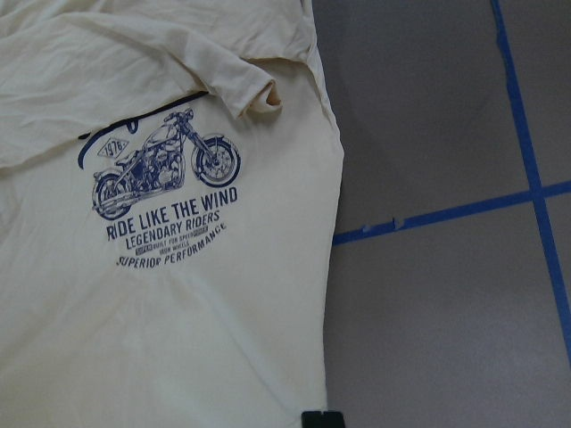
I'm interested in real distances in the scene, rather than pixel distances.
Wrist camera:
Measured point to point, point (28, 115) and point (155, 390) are 0.327 m apart.
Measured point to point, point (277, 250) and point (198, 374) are 0.138 m apart.
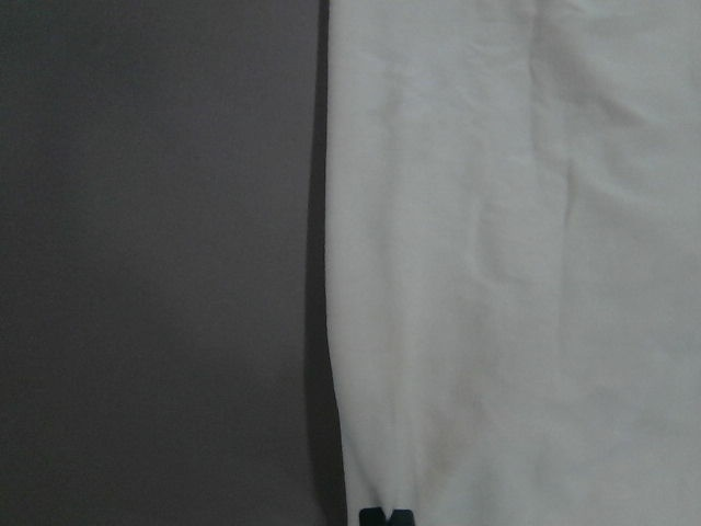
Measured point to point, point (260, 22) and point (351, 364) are 0.121 m apart.
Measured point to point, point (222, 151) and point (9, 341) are 0.090 m apart.
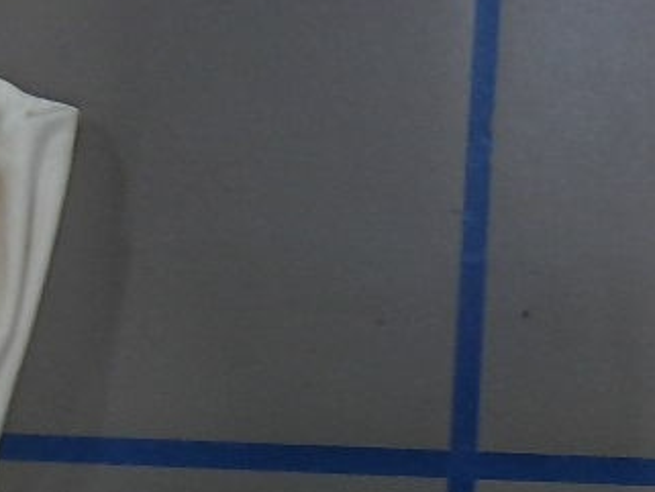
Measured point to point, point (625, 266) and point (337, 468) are 0.132 m apart.
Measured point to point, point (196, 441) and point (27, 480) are 0.063 m apart.
